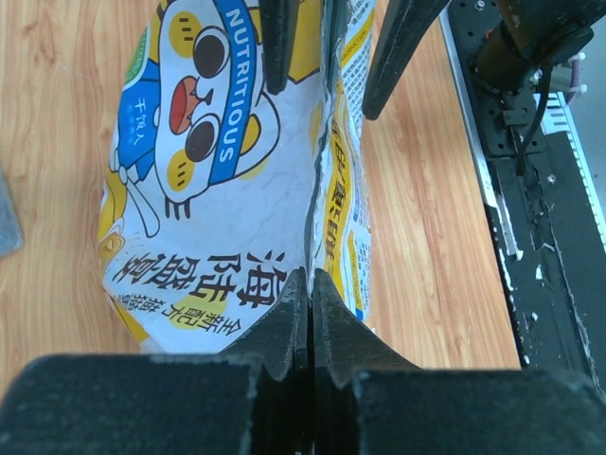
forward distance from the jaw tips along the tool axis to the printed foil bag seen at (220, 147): 0.079m
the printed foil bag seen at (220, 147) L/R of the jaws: left
